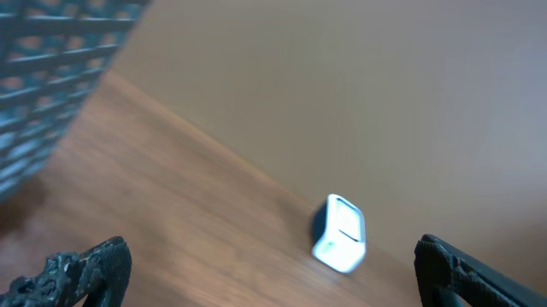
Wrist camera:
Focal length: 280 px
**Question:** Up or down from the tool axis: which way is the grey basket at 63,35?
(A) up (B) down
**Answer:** A

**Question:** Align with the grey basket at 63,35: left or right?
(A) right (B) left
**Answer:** B

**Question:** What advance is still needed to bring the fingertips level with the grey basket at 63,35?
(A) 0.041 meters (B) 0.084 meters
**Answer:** B

